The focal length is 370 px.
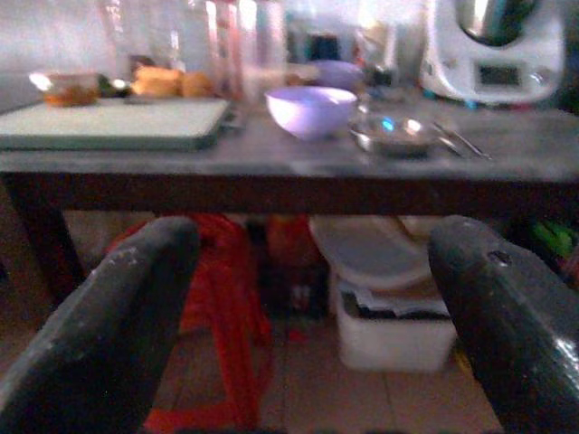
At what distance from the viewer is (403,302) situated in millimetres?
911

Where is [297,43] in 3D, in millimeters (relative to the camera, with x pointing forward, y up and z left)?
(960, 454, -20)

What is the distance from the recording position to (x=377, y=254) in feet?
3.28

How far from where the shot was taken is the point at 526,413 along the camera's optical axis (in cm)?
6.3

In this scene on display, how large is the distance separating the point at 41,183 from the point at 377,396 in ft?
2.96

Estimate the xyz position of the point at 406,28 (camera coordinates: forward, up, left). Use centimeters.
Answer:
(94.3, 48.8, -30.3)

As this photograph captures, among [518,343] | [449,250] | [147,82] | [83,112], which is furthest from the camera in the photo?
[147,82]

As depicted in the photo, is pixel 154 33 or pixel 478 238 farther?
pixel 154 33

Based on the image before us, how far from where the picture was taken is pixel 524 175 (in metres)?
0.48

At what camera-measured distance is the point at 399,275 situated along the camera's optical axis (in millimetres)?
933

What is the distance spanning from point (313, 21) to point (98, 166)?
72.0 centimetres

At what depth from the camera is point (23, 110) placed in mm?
622

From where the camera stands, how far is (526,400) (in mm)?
62

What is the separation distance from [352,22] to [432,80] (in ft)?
0.95

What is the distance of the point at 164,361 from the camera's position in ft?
0.26

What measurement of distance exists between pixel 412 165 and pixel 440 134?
0.17 m

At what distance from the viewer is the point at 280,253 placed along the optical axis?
1020 millimetres

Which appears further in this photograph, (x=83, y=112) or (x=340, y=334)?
(x=340, y=334)

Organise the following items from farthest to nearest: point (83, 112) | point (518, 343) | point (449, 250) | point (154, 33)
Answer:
point (154, 33), point (83, 112), point (449, 250), point (518, 343)

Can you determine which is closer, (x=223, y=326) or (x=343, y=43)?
(x=223, y=326)

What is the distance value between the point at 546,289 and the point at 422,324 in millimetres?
903

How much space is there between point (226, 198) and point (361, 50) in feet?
2.28

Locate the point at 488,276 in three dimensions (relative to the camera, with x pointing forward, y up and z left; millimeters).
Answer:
(72, -12, -39)
